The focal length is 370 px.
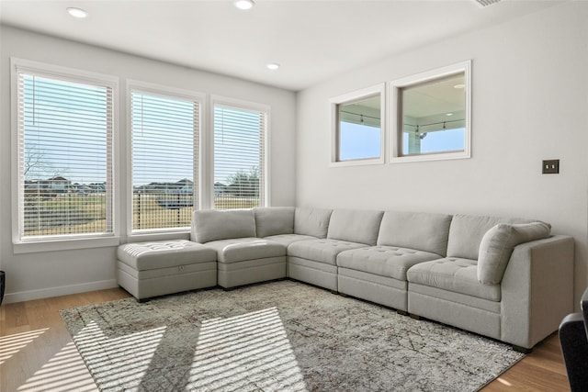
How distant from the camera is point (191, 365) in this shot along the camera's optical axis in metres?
2.29

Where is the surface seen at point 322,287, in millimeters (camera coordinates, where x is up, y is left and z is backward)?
(-1022, -312, -4152)

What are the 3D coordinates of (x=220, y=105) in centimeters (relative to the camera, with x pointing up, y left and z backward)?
(125, 102, -515)

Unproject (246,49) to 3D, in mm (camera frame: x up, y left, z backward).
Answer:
(1660, 534, -4215)

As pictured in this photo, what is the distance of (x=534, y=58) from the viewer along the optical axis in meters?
3.36

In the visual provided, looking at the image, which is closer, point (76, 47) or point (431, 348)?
point (431, 348)

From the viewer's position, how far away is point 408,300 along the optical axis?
10.5ft

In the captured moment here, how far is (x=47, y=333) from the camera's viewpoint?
288cm

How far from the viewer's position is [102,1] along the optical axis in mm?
3168

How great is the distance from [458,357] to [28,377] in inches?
104

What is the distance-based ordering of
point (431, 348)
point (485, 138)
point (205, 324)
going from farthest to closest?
1. point (485, 138)
2. point (205, 324)
3. point (431, 348)

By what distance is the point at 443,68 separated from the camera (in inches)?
158

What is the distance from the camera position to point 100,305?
3562 mm

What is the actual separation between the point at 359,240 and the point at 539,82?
7.69ft

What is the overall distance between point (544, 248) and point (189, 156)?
396 centimetres

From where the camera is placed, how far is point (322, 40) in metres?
3.99

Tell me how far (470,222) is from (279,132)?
3.23m

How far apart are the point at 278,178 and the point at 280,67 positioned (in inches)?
66.9

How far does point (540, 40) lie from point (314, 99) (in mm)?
2998

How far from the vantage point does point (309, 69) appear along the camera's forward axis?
16.1ft

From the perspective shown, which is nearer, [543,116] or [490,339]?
[490,339]

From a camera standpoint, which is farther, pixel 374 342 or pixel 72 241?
pixel 72 241

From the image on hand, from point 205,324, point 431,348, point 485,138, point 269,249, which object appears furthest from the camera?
point 269,249
